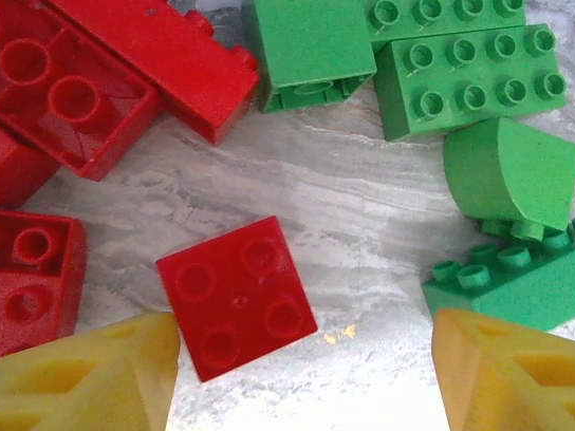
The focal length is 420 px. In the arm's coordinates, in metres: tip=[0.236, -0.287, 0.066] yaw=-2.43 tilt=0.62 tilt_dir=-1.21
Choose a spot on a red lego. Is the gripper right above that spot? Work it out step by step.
Red lego: pixel (237, 298)
Where the gripper would land: (295, 325)
Offset right in the picture ~ -0.015 m
Offset up in the picture ~ 0.007 m
Picture right, in the arm's axes = (cos(yaw), sin(yaw)) = (cos(-2.43), sin(-2.43)) = (-0.757, -0.653)
Picture up, in the arm's axes = (-sin(yaw), cos(yaw)) = (0.653, -0.757)
Move = offset right * picture right + offset up * picture up = -0.015 * (-0.757, -0.653) + 0.007 * (0.653, -0.757) = (0.016, 0.004) m
Target = tip + move = (0.236, -0.287) + (0.016, 0.004) = (0.252, -0.283) m
Length of the move = sqrt(0.016**2 + 0.004**2) = 0.016 m
Lined up (within 0.02 m)? 0.016 < 0.02, so yes
